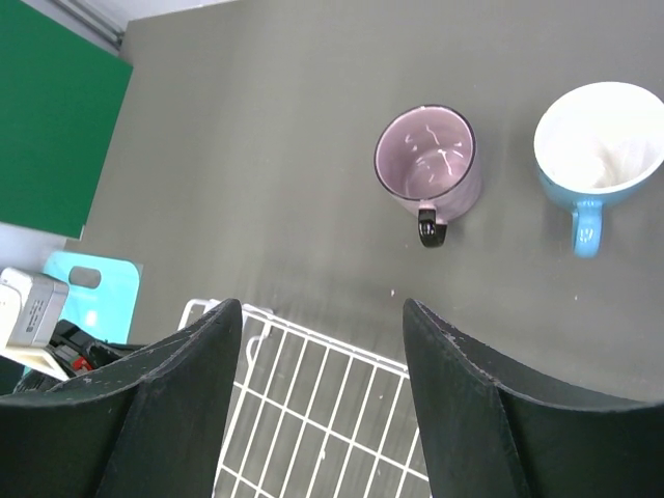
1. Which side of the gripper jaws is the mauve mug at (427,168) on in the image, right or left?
Right
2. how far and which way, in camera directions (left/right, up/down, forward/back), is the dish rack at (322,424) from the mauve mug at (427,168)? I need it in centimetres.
11 cm to the left, 28 cm down, 0 cm back
